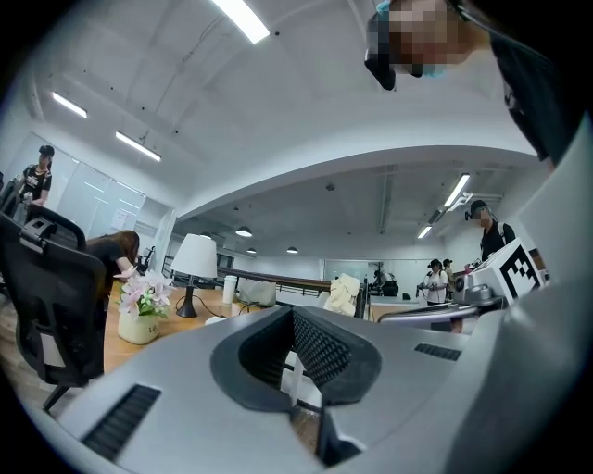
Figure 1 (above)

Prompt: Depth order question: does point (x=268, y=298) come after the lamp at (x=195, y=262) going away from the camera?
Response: yes

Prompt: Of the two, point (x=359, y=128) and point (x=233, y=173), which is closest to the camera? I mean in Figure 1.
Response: point (x=359, y=128)

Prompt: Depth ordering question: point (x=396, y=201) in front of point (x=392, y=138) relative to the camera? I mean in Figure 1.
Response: no

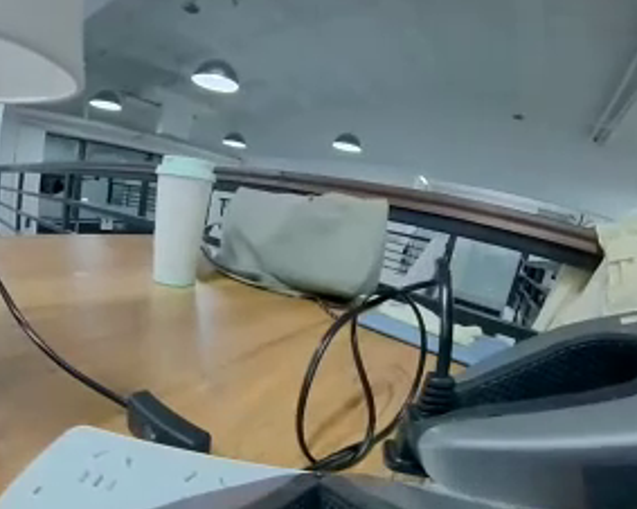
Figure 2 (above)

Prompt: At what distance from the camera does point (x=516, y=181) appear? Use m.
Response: 4.93 meters

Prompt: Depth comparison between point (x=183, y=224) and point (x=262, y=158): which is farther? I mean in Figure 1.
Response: point (x=183, y=224)

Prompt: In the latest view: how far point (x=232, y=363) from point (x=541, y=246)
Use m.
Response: 0.61 meters

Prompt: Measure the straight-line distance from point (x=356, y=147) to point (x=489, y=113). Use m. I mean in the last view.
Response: 2.11 meters

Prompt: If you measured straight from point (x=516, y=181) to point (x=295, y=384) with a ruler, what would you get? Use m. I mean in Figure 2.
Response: 5.76 meters

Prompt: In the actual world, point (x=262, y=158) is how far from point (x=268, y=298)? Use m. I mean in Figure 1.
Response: 1.91 meters

